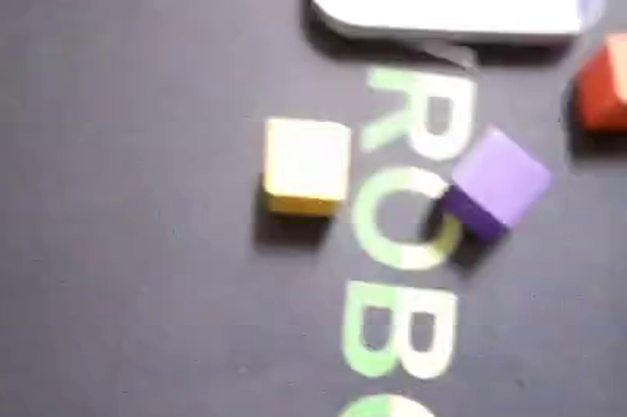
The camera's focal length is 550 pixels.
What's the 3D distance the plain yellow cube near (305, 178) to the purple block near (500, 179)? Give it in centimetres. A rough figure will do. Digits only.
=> 7
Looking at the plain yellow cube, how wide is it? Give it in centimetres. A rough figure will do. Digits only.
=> 3
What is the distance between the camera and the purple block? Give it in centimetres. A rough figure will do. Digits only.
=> 21
